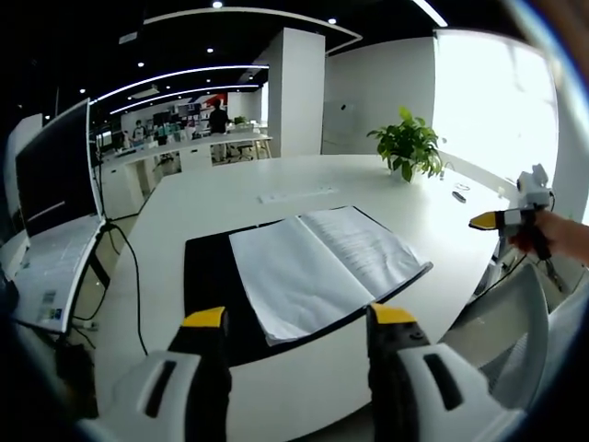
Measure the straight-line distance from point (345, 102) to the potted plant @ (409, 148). 285.5cm.
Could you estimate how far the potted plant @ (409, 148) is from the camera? 74.3cm.
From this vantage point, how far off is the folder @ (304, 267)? 35.5cm.
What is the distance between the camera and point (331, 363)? 20.2cm.
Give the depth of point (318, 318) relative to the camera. 26.1cm.
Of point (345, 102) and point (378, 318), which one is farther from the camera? Point (345, 102).
